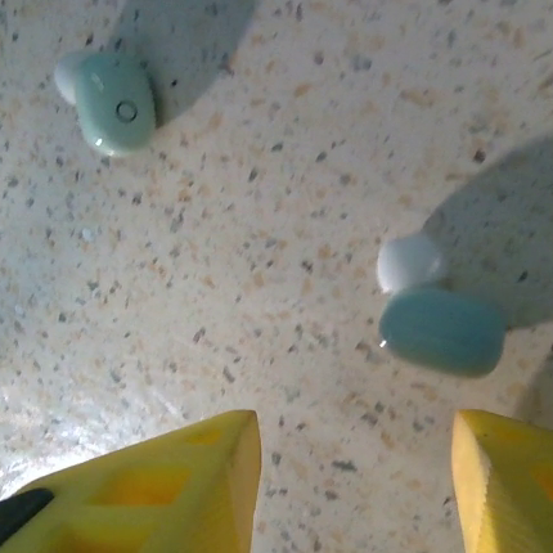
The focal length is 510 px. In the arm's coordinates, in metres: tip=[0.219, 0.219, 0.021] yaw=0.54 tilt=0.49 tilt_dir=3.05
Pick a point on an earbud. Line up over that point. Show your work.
Earbud: at (107, 84)
Going straight down, the gripper lands at: (377, 409)
Offset right in the picture: about -0.054 m
Offset up in the picture: about 0.066 m
Picture right, in the arm's axes = (cos(yaw), sin(yaw)) = (cos(0.54), sin(0.54)) = (0.858, 0.514)
Picture up, in the arm's axes = (-sin(yaw), cos(yaw)) = (-0.514, 0.858)
Move = offset right * picture right + offset up * picture up = -0.054 * (0.858, 0.514) + 0.066 * (-0.514, 0.858) = (-0.080, 0.029) m
Goal = tip + move = (0.219, 0.219) + (-0.080, 0.029) = (0.139, 0.248) m
Length of the move = sqrt((-0.080)^2 + 0.029^2) = 0.085 m
Lined up to begin with (within 0.02 m)? 0.085 >= 0.02, so no
